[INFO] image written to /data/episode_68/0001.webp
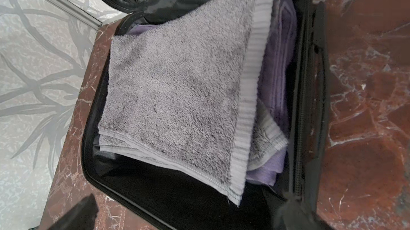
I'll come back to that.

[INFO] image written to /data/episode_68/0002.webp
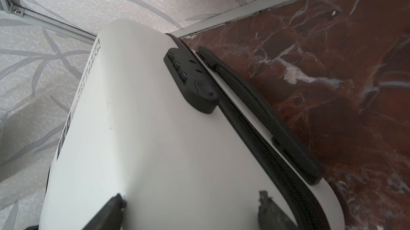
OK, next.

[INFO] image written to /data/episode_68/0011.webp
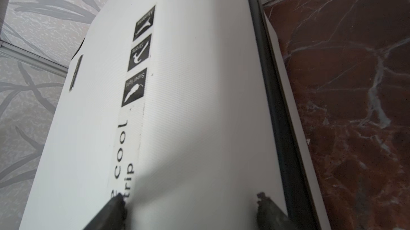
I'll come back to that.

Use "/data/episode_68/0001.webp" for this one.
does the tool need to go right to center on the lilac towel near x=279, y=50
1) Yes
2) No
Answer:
1)
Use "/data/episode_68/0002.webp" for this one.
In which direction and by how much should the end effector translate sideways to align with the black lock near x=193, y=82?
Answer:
0.3 inches right.
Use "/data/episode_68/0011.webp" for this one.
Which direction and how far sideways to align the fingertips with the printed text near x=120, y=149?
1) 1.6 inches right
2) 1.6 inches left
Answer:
2)
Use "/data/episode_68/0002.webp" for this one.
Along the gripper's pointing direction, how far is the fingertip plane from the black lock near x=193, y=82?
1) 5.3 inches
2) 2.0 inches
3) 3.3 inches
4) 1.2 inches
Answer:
3)
